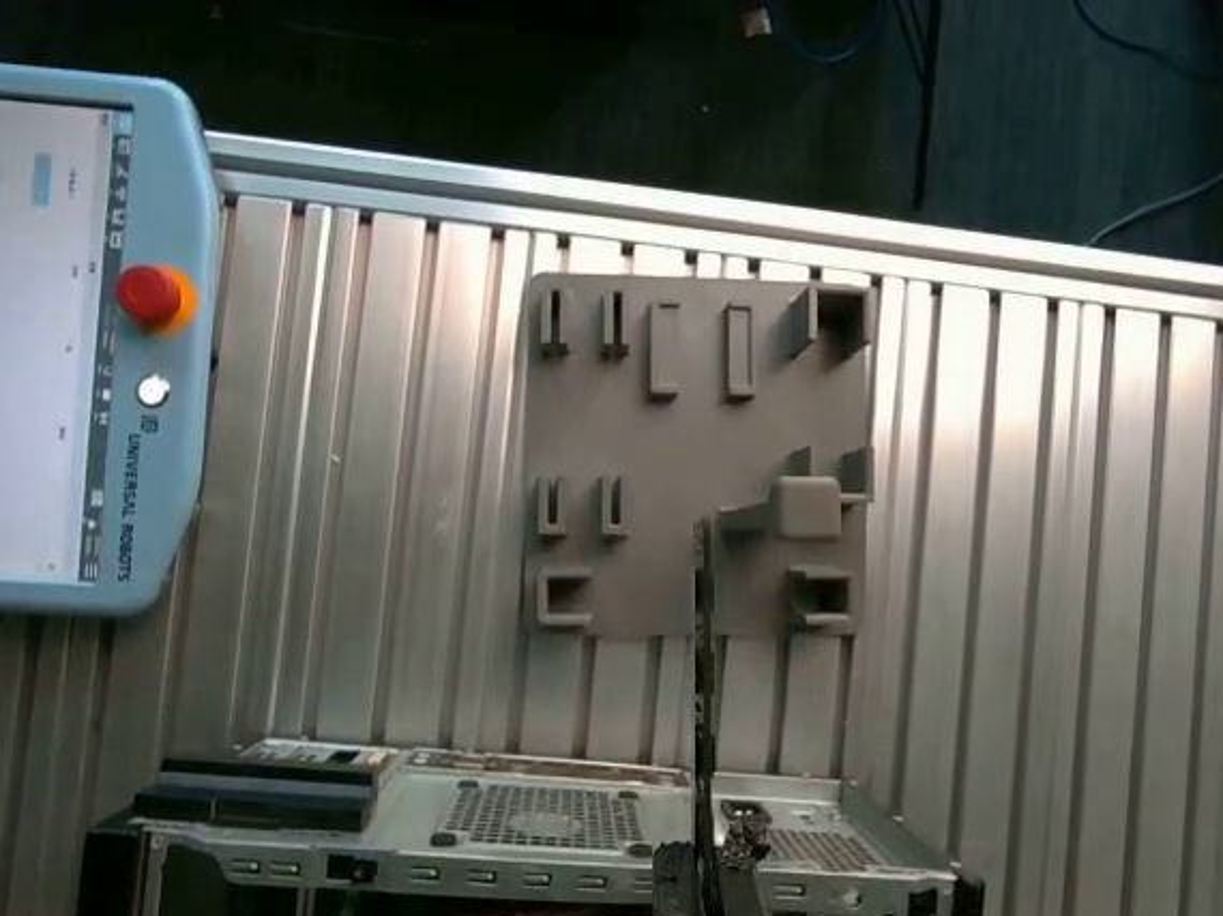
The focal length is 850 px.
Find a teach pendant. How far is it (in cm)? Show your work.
Position in the image: (95, 342)
Edge pixels: (93, 74), (93, 612)
Apparent size = 612 - 74 = 538 px
Actual size ~ 29.1 cm
Depth = focal length * actual size / apparent size = 850 * 29.1 / 538 = 46.0 cm
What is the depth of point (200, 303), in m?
0.458
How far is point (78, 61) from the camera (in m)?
1.281
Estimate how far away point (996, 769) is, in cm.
53.2
